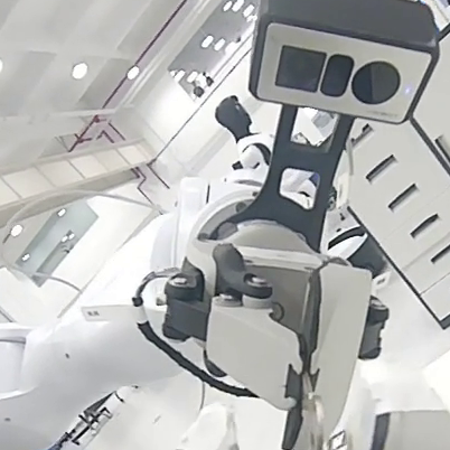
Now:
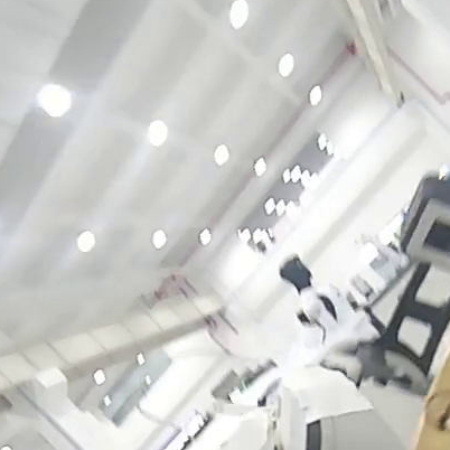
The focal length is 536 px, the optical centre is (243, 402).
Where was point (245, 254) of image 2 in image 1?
[179, 97]
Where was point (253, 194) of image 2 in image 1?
[189, 23]
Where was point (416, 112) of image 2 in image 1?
out of view
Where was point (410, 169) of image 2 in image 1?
hidden
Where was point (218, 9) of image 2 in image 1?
out of view
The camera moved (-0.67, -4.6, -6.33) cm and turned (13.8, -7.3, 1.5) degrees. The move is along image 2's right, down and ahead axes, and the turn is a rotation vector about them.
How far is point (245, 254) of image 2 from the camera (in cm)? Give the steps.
Match in image 1: (179, 97)
Lens distortion: too large to triangulate
Depth: about 574.6 cm
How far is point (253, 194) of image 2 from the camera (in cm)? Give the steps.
Match in image 1: (189, 23)
Lens distortion: too large to triangulate
Depth: about 595.4 cm
